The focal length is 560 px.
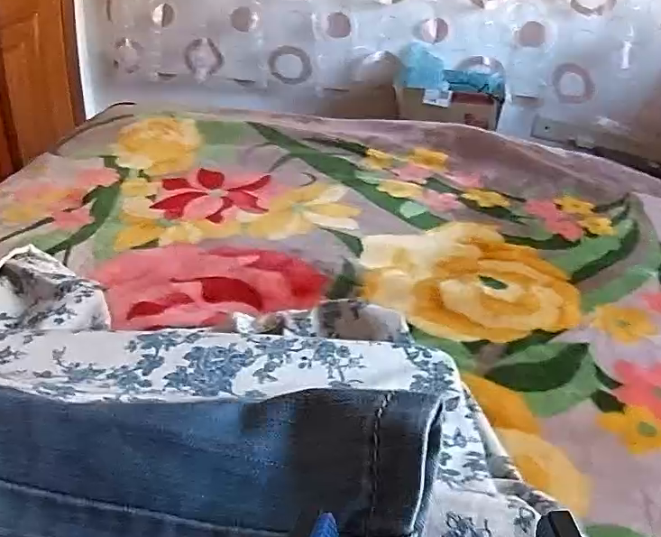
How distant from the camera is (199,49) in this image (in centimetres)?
192.7

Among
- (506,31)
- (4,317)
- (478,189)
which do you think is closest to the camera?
(4,317)

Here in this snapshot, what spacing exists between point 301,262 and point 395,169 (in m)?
0.348

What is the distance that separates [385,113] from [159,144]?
3.143ft

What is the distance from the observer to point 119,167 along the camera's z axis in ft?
3.446

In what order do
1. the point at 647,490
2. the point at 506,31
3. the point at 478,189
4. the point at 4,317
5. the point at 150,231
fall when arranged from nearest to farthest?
1. the point at 647,490
2. the point at 4,317
3. the point at 150,231
4. the point at 478,189
5. the point at 506,31

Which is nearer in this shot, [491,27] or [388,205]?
[388,205]

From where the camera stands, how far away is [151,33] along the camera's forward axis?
1.932 meters

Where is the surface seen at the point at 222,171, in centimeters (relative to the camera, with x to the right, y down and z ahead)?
(-19.9, -18.0, 104.5)

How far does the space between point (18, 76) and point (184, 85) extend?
619mm

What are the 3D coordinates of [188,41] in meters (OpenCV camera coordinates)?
(-0.523, -0.818, 1.919)

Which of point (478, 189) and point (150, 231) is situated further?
point (478, 189)

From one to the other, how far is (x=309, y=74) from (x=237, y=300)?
1351 millimetres

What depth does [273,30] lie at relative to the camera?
1.833 meters

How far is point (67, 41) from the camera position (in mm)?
1928

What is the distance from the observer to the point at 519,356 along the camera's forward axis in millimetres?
675

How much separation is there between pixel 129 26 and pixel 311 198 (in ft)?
4.725

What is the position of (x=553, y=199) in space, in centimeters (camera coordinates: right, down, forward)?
(40.9, -14.2, 103.4)

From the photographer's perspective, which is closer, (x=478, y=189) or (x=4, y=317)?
(x=4, y=317)

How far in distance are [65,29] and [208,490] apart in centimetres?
224.3

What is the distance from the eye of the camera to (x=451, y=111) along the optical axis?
5.363 feet

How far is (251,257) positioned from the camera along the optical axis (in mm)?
819

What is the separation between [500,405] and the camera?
23.97 inches
